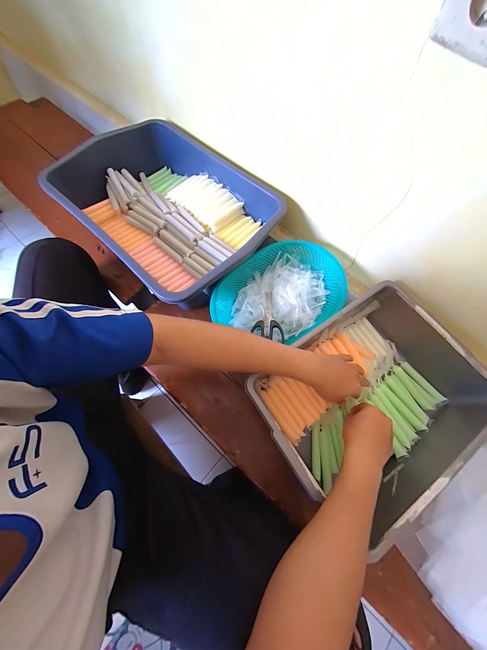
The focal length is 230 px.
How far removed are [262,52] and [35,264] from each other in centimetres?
83.1

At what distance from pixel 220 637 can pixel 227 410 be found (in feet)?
0.945

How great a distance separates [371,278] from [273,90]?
0.789 meters

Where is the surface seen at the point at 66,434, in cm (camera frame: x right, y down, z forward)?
(-20.3, 12.5, 25.9)

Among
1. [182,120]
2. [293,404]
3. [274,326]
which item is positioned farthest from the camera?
[182,120]

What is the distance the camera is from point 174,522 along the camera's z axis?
1.207 ft

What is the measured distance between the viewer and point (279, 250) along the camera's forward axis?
54.2 centimetres

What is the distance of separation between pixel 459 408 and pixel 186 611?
1.888 ft

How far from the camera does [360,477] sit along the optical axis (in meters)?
0.300

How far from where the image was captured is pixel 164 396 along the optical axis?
77.0 cm

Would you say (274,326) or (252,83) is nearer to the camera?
(274,326)

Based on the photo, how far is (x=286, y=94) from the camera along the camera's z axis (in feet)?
2.772

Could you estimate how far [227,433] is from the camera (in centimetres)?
47.1

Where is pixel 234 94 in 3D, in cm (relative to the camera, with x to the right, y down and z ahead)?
(-3.0, -73.6, 72.1)

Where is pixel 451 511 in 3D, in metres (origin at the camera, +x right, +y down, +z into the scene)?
(0.390, 0.351, 0.424)

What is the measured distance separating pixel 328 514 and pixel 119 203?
30.84 inches

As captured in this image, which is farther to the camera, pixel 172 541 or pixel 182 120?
pixel 182 120

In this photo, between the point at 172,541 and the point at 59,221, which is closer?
the point at 172,541

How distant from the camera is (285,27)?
634 mm

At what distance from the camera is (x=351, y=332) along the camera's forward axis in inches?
21.49

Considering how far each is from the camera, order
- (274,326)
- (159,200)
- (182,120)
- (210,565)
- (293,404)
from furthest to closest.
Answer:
1. (182,120)
2. (159,200)
3. (274,326)
4. (293,404)
5. (210,565)

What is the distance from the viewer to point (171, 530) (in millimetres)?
363

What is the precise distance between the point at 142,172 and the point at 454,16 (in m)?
0.674
